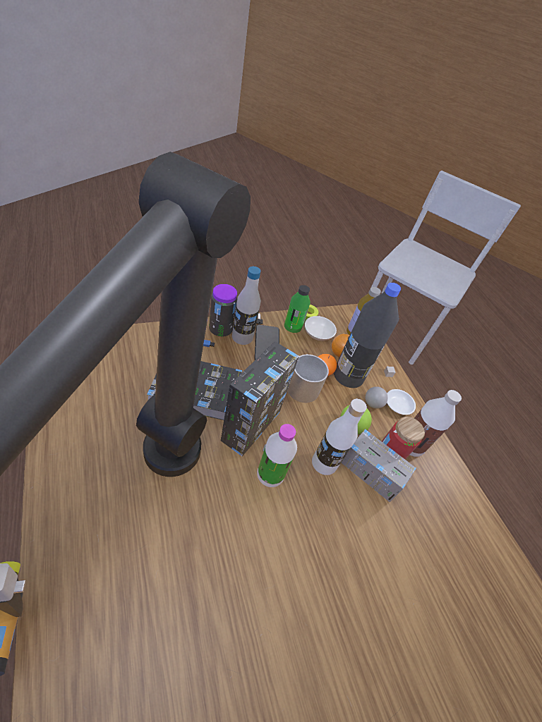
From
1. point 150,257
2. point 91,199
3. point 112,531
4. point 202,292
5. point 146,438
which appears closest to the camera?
point 150,257

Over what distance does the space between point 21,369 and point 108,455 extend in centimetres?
50.4

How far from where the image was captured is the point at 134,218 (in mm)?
2775

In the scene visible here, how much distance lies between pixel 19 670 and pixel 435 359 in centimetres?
227.2

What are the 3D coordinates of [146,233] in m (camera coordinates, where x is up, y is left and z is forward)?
(0.139, 0.136, 0.438)

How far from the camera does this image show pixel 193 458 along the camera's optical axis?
0.831 m

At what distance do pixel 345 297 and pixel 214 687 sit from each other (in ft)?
7.410

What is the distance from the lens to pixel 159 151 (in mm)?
3421

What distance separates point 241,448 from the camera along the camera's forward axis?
0.872 metres

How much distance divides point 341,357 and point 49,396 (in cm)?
77.2

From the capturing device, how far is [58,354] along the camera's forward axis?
39.5 centimetres

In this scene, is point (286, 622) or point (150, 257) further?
point (286, 622)

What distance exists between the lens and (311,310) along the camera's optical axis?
4.098 ft

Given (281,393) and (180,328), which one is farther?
(281,393)

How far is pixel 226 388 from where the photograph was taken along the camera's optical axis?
0.965 metres

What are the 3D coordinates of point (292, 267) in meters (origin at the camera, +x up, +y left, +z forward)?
(0.634, -0.146, 2.726)

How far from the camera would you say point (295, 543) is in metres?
0.790
